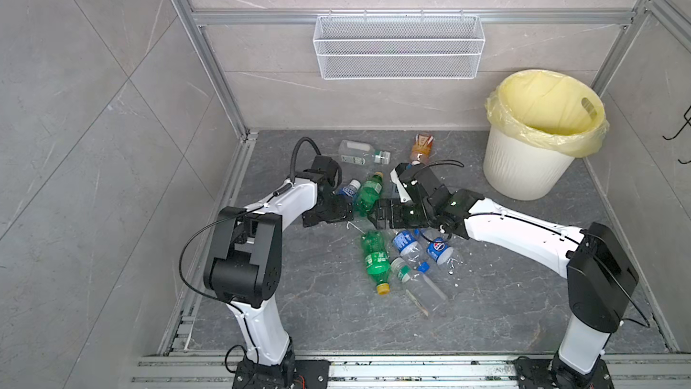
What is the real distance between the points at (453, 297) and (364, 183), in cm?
39.7
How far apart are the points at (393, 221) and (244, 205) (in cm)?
53.4
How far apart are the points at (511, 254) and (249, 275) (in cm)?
69.1
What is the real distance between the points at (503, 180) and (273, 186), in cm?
69.7
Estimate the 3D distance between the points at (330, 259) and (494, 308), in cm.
43.2
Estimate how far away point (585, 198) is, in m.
1.055
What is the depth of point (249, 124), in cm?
125.6
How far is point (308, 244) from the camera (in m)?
0.954
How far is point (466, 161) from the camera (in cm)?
114.4
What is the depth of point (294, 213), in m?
0.622
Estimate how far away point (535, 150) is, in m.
0.844
